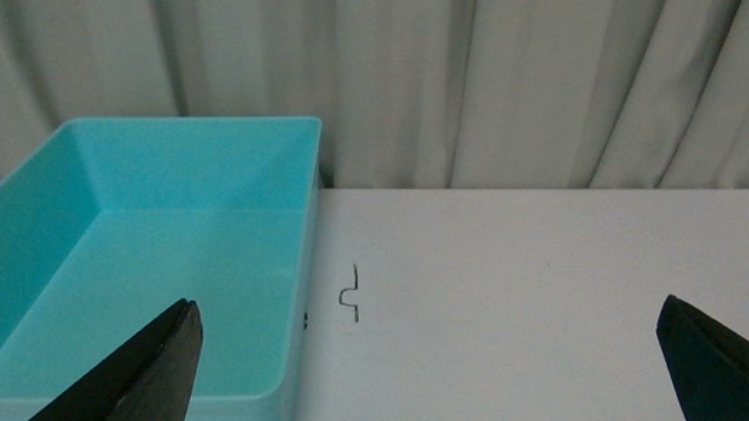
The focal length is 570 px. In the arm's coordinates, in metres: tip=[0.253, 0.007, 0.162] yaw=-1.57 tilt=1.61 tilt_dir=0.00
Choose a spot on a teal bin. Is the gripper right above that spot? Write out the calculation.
Teal bin: pixel (298, 305)
Where the gripper would land: below the picture
Gap right in the picture ≈ -0.049 m
Gap up in the picture ≈ 0.199 m
Picture right, in the arm's axes = (cos(yaw), sin(yaw)) = (cos(-1.57), sin(-1.57)) = (0.001, -1.000)
Picture up, in the arm's axes = (-sin(yaw), cos(yaw)) = (1.000, 0.001)
Move = gap right · picture right + gap up · picture up = -0.049 · (0.001, -1.000) + 0.199 · (1.000, 0.001) = (0.199, 0.049) m
Target = tip + move = (0.253, 0.007) + (0.199, 0.049) = (0.452, 0.056) m
Length of the move = √(0.199² + 0.049²) = 0.205 m
Lined up (within 0.02 m)? 0.205 ≥ 0.02, so no
